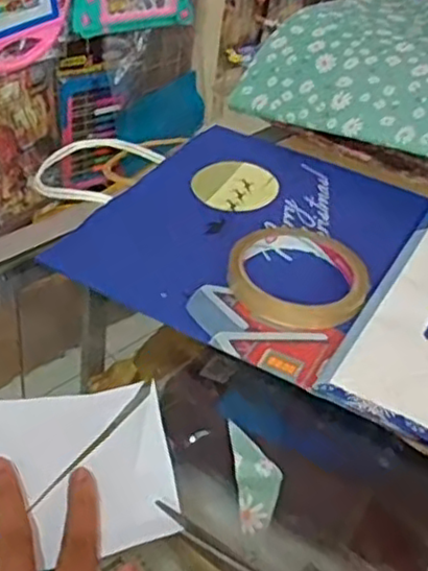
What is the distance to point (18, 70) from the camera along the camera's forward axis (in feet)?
4.19

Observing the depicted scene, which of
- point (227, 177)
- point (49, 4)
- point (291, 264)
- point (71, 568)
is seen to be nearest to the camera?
point (71, 568)

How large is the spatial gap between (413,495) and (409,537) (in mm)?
27

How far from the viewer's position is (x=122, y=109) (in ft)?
4.92

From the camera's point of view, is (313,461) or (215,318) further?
(313,461)

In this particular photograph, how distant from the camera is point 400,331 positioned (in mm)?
452

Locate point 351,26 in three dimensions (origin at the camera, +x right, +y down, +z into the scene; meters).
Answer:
(0.131, -0.248, 0.668)

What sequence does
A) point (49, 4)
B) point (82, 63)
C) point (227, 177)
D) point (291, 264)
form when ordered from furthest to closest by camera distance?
point (82, 63)
point (49, 4)
point (227, 177)
point (291, 264)

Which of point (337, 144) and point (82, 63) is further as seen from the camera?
point (82, 63)

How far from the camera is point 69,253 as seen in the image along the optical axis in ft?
1.54

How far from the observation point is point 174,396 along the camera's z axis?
586 mm

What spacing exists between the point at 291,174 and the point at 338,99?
8.7 centimetres

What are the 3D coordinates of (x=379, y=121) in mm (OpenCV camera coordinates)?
(138, -137, 587)

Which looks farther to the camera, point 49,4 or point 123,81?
point 123,81

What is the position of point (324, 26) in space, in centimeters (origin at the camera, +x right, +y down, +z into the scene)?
(10.5, -24.8, 66.6)

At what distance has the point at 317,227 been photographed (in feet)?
1.76

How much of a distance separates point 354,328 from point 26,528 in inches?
9.19

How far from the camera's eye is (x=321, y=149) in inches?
25.68

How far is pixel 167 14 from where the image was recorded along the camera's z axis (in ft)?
4.82

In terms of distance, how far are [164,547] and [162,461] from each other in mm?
224

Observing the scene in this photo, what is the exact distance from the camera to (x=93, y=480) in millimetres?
335

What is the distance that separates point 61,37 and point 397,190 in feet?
3.10

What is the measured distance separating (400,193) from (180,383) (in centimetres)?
24.3
